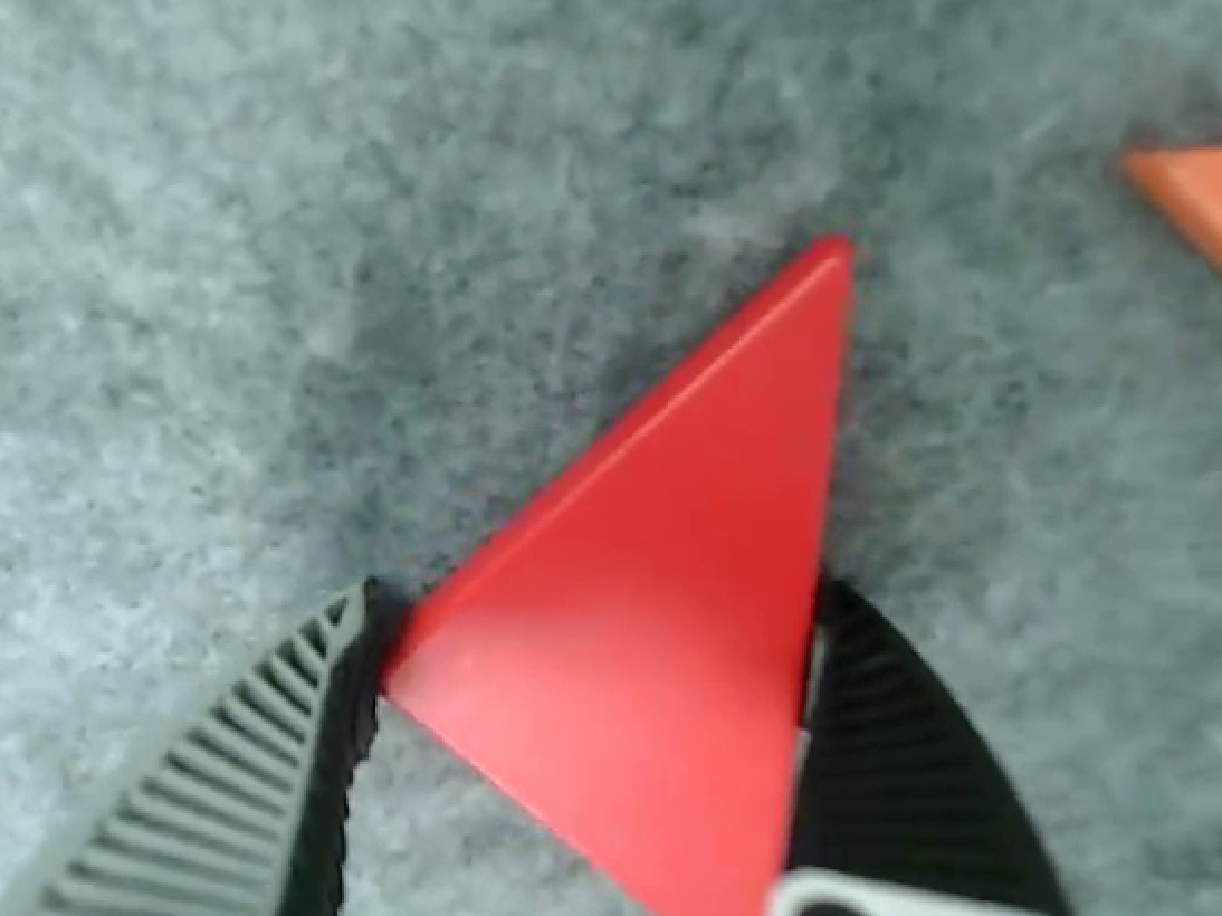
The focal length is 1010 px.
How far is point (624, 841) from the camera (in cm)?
12.4
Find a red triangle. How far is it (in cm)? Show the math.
Location: (606, 662)
Edges: (459, 570), (809, 613)
Size in pixels = sqrt((809 - 459)^2 + (613 - 570)^2) = 353 px
True size: about 3.9 cm
Distance = focal length * true size / size in pixels = 1010 * 3.9 / 353 = 11.2 cm
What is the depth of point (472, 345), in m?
0.10
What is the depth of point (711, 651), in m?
0.11
